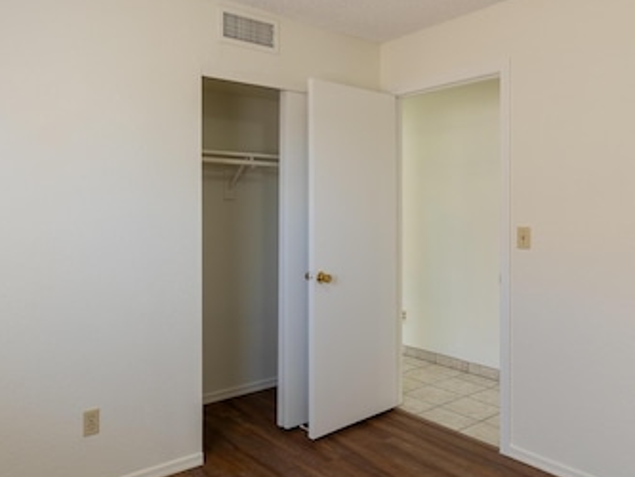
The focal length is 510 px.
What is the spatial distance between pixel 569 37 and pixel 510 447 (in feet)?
7.04

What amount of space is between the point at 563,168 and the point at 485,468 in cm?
159

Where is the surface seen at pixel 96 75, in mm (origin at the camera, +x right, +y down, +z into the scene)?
(-1026, -749, 2233)

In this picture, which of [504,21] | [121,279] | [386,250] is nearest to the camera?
[121,279]

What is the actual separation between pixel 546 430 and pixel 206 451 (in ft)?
5.91

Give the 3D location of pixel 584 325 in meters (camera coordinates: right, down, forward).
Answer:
(1.27, 0.42, 2.59)

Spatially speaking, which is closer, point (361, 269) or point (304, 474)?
point (304, 474)

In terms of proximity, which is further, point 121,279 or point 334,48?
point 334,48

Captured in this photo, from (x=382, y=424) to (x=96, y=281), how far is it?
200cm

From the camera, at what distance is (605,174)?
2515 millimetres

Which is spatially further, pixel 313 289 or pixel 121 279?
pixel 313 289

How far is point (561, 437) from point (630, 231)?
108 centimetres

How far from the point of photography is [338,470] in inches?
104

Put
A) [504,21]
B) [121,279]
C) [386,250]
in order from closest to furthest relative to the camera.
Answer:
[121,279], [504,21], [386,250]

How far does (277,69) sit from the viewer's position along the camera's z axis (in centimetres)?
291

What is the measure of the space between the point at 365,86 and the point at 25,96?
2143mm

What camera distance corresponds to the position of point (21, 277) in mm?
2045

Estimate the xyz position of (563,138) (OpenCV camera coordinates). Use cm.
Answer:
(120, -50, 265)

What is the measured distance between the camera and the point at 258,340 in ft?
12.6

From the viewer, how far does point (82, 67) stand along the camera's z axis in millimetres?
2194

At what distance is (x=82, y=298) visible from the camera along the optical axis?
2214 mm

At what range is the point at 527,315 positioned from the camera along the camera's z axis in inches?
110

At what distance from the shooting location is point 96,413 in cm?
227
